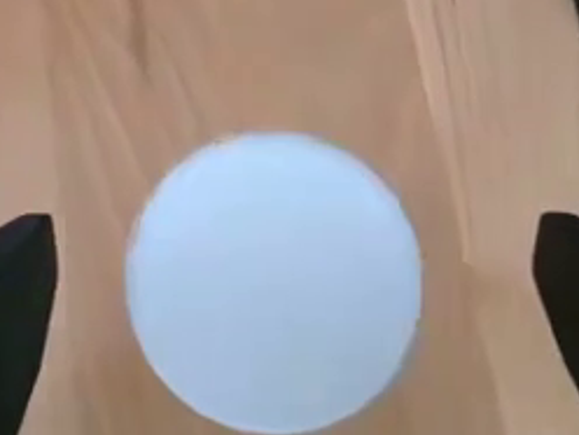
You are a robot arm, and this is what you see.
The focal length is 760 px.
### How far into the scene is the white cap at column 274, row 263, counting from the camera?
11.3cm

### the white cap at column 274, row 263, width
4.3cm

